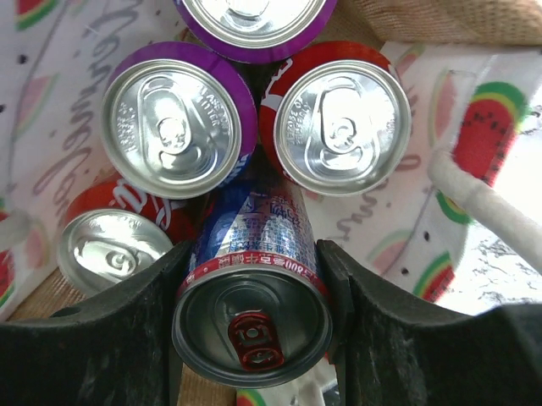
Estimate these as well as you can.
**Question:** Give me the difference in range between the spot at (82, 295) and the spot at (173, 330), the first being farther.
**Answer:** 61 millimeters.

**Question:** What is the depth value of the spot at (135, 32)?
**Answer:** 156 millimeters.

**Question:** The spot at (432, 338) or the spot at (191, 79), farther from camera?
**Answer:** The spot at (191, 79).

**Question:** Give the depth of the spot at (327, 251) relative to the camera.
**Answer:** 126 millimeters.

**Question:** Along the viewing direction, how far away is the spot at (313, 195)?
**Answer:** 230 millimeters.

